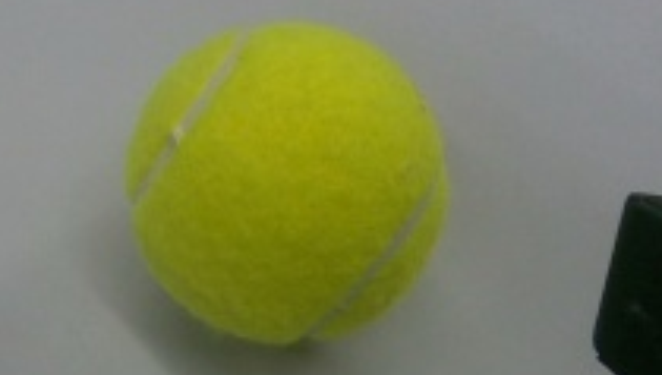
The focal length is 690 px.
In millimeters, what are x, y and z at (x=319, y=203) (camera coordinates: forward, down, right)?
(121, 3, -2)

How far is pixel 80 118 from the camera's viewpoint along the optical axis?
0.19 m

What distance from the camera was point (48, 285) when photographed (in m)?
0.17

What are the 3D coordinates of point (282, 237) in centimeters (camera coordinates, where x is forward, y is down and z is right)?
(12.1, 0.9, -0.9)

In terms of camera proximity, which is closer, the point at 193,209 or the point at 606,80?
the point at 193,209

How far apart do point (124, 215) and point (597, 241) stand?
4.90 inches

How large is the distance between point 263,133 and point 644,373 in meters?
0.07

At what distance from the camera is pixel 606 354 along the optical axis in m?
0.10

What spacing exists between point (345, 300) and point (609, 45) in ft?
0.47

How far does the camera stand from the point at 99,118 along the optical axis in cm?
19.4

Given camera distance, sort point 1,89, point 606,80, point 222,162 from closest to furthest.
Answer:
point 222,162 < point 1,89 < point 606,80

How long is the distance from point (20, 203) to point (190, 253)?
79 mm

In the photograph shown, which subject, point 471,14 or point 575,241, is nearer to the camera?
point 575,241

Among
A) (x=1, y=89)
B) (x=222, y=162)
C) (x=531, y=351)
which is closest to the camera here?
(x=222, y=162)

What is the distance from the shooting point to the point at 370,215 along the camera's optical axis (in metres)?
0.12

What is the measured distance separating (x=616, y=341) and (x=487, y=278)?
8.7 centimetres

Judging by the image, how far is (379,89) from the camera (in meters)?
0.13

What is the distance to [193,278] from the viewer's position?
12.7 centimetres

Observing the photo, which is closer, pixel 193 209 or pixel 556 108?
pixel 193 209

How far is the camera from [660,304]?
89 millimetres

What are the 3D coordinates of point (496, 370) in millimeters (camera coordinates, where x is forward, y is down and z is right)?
(171, 44, 39)

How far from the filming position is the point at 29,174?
182 mm
